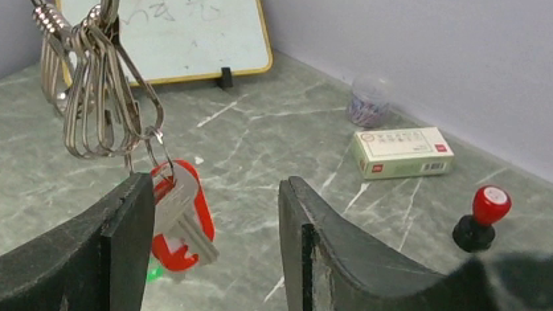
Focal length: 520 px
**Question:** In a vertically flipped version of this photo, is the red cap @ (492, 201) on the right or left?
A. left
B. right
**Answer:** B. right

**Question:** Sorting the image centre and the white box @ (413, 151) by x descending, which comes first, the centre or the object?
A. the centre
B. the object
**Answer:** B. the object

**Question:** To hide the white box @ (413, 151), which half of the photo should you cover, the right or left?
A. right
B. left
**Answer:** A. right

